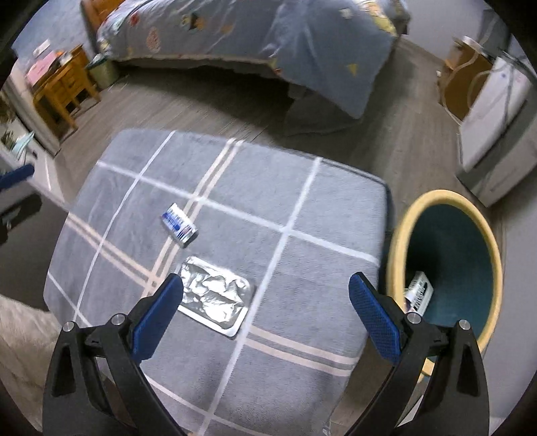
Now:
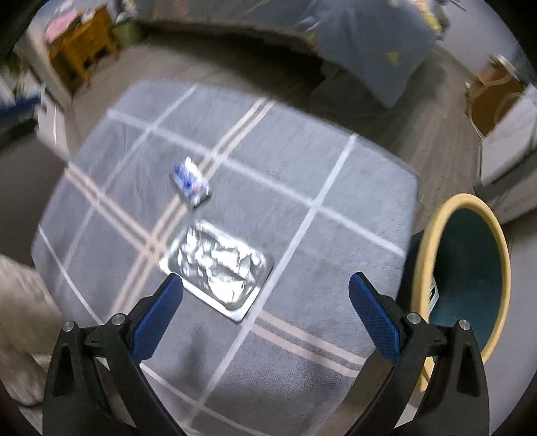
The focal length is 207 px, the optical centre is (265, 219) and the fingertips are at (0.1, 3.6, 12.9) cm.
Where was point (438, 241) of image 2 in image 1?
[407, 243]
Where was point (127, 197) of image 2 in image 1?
[126, 241]
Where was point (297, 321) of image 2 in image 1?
[283, 331]
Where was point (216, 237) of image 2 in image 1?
[205, 269]
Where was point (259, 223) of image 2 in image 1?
[240, 253]
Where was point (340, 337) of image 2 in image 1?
[325, 342]
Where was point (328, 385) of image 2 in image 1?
[321, 386]
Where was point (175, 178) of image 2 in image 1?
[165, 221]
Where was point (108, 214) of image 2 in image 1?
[111, 257]
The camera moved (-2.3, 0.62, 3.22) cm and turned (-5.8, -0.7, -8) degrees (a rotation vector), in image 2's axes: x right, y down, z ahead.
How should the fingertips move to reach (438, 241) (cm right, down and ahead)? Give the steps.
Same point in image 1: (407, 243)
Lens distortion: too large to triangulate
Depth ~ 15.5 cm
Right of the camera ~ 17.5 cm
Down from the camera ~ 2.2 cm
Offset = (right, down, depth) - fingertips = (17.5, 2.2, 15.5) - (0.1, 3.6, 12.9) = (17.4, -1.4, 2.6) cm
Between the fingers? no
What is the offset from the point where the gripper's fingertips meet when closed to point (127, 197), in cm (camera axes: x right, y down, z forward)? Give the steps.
Same point in image 1: (126, 241)
Lens distortion: too large to triangulate
Depth ~ 21.1 cm
Right of the camera ~ -16.9 cm
Down from the camera ~ -2.8 cm
Offset = (right, down, depth) - fingertips = (-16.9, -2.8, 21.1) - (0.1, 3.6, 12.9) = (-17.0, -6.4, 8.2) cm
Between the fingers? no
